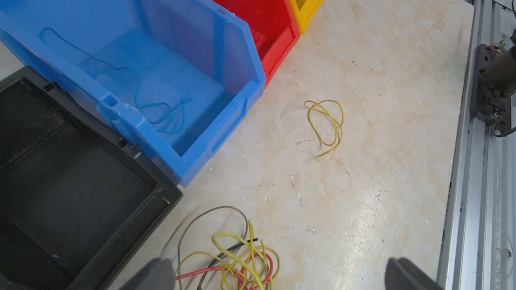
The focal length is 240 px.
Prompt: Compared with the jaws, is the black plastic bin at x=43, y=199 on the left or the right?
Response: left

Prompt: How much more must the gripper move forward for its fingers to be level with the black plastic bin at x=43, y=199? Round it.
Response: 13 centimeters

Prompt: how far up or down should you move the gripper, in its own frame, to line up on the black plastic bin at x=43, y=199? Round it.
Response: 8 centimeters down

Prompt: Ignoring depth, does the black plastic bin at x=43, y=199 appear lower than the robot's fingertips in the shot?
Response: no

